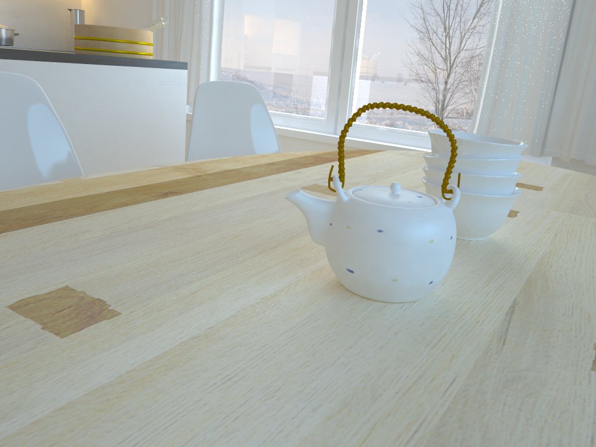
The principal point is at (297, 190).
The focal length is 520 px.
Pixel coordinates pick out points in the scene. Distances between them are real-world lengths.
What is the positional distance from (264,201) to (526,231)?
46 centimetres

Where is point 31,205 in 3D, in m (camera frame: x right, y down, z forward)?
(-0.41, 0.02, 0.80)

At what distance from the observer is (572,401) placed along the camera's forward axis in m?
0.41

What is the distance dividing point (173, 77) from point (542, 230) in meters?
2.15

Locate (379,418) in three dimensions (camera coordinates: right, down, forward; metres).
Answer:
(0.06, 0.16, 0.37)

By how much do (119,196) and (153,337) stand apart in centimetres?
49

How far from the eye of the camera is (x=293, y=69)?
3.67m

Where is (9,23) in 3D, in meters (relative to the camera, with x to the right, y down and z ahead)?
(-2.36, -1.37, 4.21)

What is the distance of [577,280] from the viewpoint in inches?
26.4

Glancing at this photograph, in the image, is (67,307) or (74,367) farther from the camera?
(67,307)

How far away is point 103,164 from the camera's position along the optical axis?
239 cm

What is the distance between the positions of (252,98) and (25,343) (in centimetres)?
157

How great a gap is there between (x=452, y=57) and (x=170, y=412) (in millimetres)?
3027

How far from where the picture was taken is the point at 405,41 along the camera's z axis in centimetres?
319

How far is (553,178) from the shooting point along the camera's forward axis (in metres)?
1.41

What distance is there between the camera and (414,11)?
3.13 m

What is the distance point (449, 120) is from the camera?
3.12 meters

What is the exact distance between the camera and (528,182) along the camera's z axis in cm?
133

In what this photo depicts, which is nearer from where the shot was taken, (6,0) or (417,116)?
(417,116)

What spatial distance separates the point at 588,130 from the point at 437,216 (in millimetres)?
2416

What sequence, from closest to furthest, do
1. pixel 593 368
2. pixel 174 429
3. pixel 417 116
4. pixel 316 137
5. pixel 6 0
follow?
pixel 174 429 → pixel 593 368 → pixel 417 116 → pixel 316 137 → pixel 6 0

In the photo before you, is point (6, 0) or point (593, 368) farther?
point (6, 0)

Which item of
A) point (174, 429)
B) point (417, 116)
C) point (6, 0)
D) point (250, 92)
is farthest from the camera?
point (6, 0)
